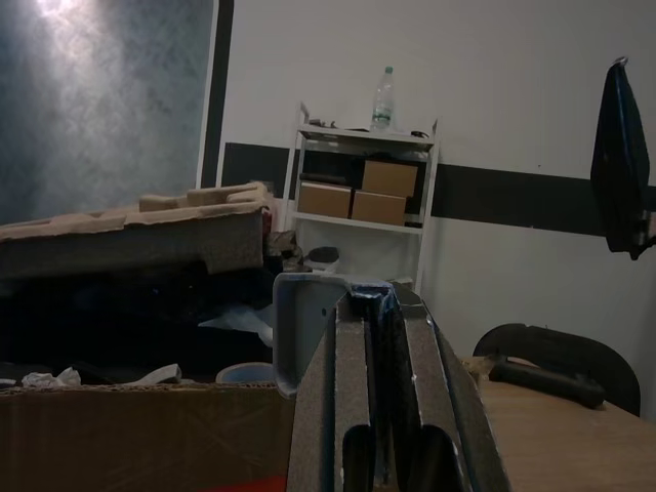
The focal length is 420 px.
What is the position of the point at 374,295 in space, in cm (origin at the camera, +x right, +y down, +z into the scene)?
(0.9, 1.1, 8.8)

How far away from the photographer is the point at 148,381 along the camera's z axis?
0.25 meters

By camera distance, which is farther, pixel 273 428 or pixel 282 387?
pixel 273 428

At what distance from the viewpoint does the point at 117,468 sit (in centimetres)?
21.2

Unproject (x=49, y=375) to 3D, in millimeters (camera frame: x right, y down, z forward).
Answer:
(-160, 74, 230)

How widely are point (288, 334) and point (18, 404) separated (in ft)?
0.48

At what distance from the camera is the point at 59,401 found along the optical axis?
0.20 metres

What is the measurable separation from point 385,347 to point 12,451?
20.9 centimetres

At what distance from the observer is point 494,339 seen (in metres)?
1.06

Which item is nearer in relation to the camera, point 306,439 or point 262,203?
point 306,439

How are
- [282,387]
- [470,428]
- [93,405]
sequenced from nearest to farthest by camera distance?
1. [470,428]
2. [282,387]
3. [93,405]

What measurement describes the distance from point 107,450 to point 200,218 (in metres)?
0.16

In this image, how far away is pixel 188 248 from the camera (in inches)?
12.24

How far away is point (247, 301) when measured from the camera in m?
0.39

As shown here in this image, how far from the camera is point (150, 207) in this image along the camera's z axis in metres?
0.37

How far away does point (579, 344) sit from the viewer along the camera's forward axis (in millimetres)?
1003

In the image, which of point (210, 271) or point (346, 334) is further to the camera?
point (210, 271)

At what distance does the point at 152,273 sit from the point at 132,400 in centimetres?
13.2

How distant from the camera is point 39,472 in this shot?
0.20 m

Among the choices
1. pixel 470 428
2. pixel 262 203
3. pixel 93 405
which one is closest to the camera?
pixel 470 428

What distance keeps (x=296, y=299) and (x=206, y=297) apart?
10.09 inches

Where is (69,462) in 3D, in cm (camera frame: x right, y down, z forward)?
(-13.2, 10.9, 20.4)

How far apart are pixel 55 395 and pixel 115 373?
8.2cm
